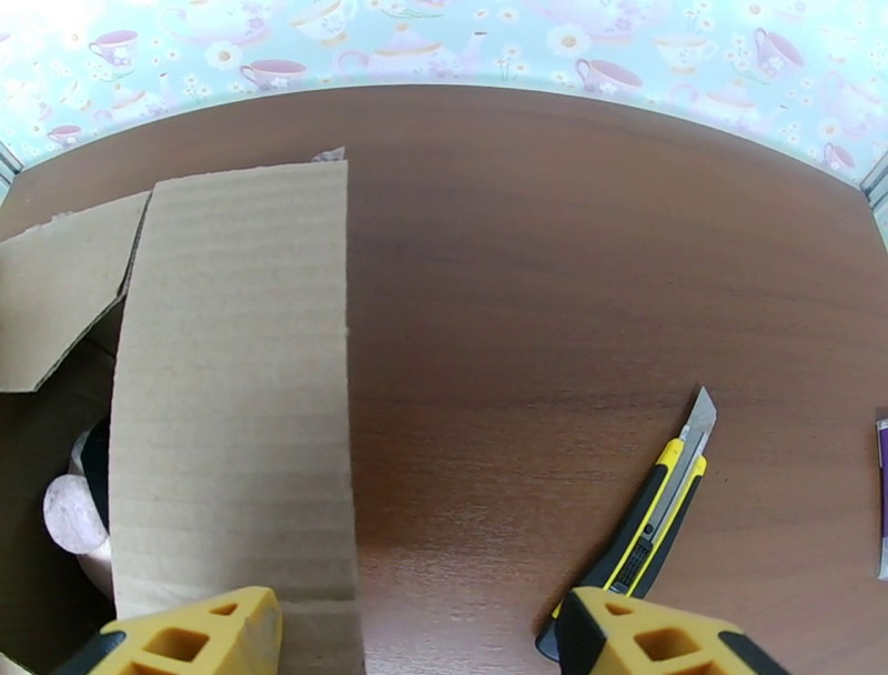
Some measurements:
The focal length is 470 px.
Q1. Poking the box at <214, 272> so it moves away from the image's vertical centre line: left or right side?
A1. right

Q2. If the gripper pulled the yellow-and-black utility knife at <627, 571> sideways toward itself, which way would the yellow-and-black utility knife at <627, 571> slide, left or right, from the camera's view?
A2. left

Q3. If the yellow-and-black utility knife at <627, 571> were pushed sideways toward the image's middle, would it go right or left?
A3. left

